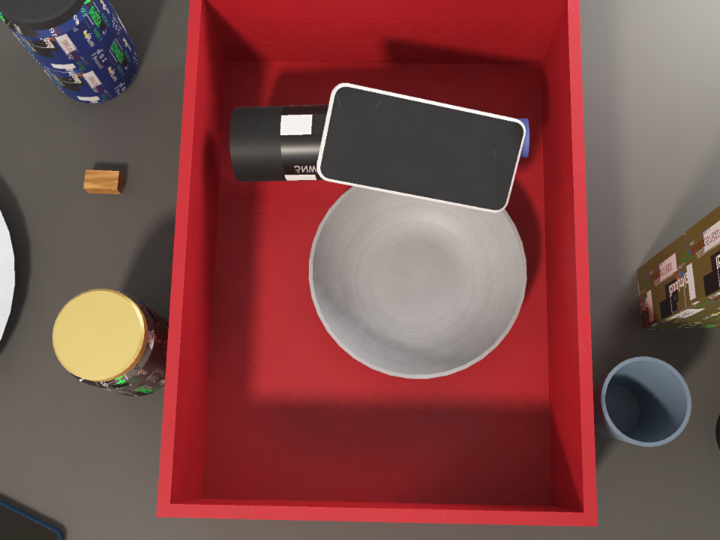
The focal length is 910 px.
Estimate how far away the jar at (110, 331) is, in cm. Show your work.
Actual size: about 7.3 cm
Endpoints: (106, 389), (114, 290)
Apparent size = sqrt((114 - 106)^2 + (389 - 290)^2) = 99 px
Distance = focal length * actual size / apparent size = 910 * 7.3 / 99 = 67.1 cm
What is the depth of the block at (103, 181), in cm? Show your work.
Actual size: about 3.3 cm
Endpoints: (84, 181), (122, 182)
Apparent size = sqrt((122 - 84)^2 + (182 - 181)^2) = 38 px
Distance = focal length * actual size / apparent size = 910 * 3.3 / 38 = 79.0 cm
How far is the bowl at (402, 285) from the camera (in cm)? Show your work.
Actual size: about 17.2 cm
Endpoints: (309, 271), (521, 303)
Apparent size = sqrt((521 - 309)^2 + (303 - 271)^2) = 214 px
Distance = focal length * actual size / apparent size = 910 * 17.2 / 214 = 73.1 cm
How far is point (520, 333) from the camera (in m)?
0.762
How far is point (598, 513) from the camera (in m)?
0.733
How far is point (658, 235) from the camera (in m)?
0.781
